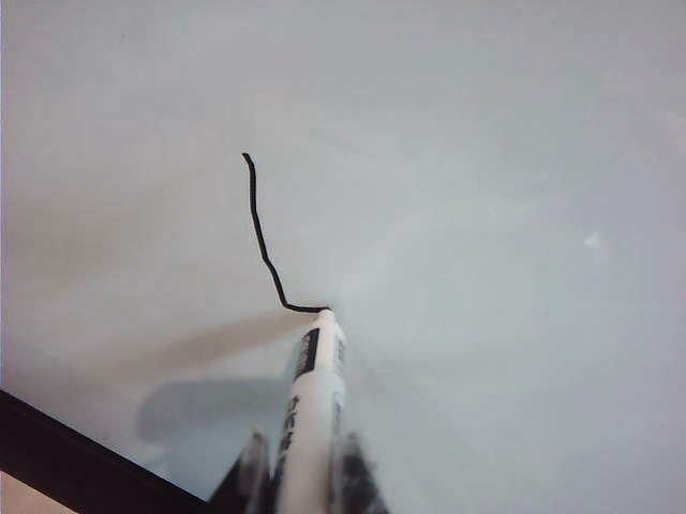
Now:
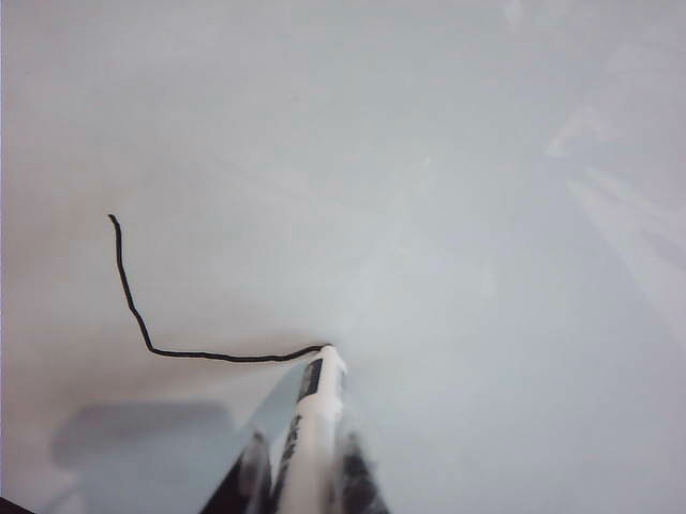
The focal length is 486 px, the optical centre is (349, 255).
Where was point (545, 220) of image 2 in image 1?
out of view
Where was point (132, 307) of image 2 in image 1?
[266, 259]
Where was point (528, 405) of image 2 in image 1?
out of view
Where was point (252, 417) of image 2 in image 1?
[392, 379]
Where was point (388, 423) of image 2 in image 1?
[558, 387]
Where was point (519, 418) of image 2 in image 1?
out of view
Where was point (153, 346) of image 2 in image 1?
[284, 302]
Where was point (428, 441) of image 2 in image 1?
[608, 408]
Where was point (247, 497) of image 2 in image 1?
on the gripper
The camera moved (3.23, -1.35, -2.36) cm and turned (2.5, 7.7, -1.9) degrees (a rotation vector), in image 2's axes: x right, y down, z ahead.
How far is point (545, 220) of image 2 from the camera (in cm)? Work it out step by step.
Match in image 1: out of view, so can't triangulate
Estimated depth ≈ 15.6 cm
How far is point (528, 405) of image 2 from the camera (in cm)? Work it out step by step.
Match in image 1: out of view, so can't triangulate
Estimated depth ≈ 18.6 cm
